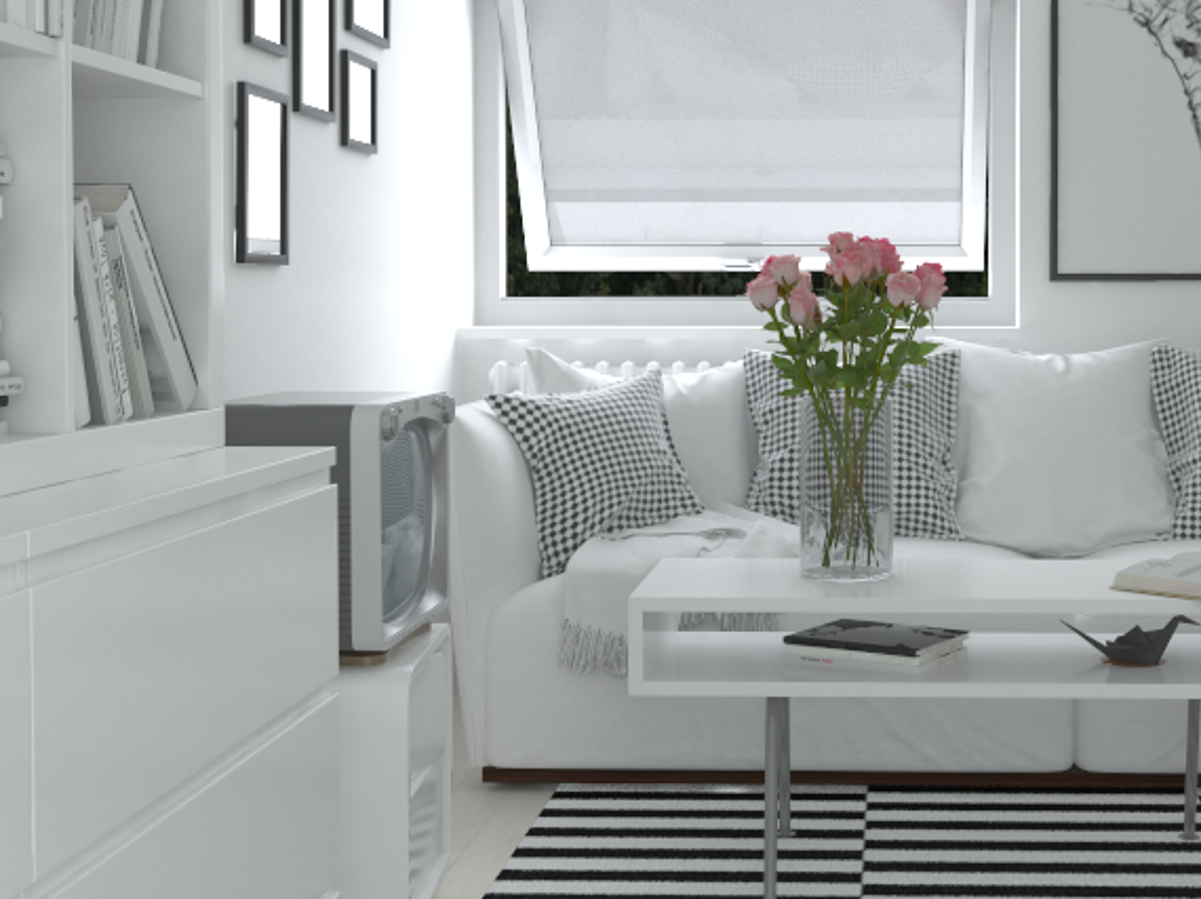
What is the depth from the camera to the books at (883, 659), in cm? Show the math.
Edges: (782, 651), (962, 650)
Real size parallel to the image plane ≈ 31.1 cm
Size in the image = √((962 - 782)² + (651 - 650)²) = 180 px
Focal length ≈ 1870 px
Depth = focal length · real size / size in the image = 1870 · 31.1 / 180 = 323.1 cm
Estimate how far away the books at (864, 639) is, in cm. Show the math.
Edges: (783, 638), (965, 640)
Real size parallel to the image plane ≈ 31.4 cm
Size in the image = √((965 - 783)² + (640 - 638)²) = 182 px
Depth = focal length · real size / size in the image = 1870 · 31.4 / 182 = 322.6 cm
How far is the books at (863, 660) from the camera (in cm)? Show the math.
Edges: (782, 658), (961, 657)
Real size parallel to the image plane ≈ 30.9 cm
Size in the image = √((961 - 782)² + (658 - 657)²) = 179 px
Depth = focal length · real size / size in the image = 1870 · 30.9 / 179 = 322.8 cm
